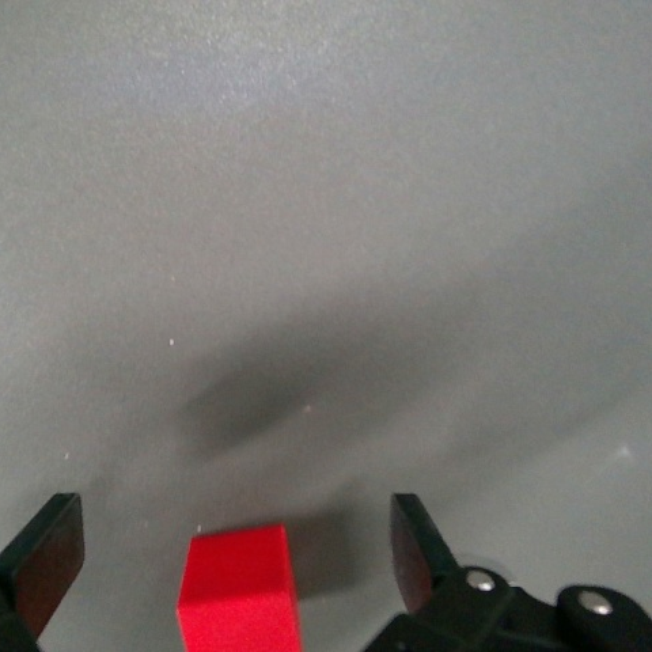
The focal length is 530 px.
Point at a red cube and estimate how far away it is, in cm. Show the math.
Pixel: (237, 601)
Opposite edges: (179, 600), (293, 587)
Apparent size = √((293 - 179)² + (600 - 587)²) = 115 px
Real size ≈ 3.4 cm
Depth = focal length · real size / apparent size = 530 · 3.4 / 115 = 15.7 cm
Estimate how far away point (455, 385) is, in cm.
17.7
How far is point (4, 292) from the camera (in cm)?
17.0
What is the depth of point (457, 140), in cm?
15.9
